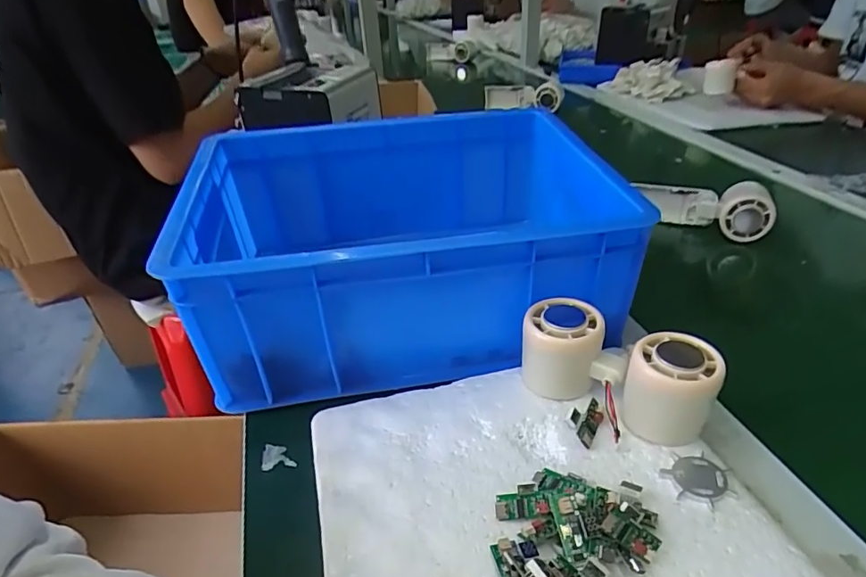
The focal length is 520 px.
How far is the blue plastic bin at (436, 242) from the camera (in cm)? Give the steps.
Opposite edges: (156, 278), (652, 204)
True span ≈ 45.0 cm
Span in the image = √((652 - 156)² + (278 - 204)²) = 501 px
Distance = focal length · true span / span in the image = 520 · 45.0 / 501 = 46.7 cm
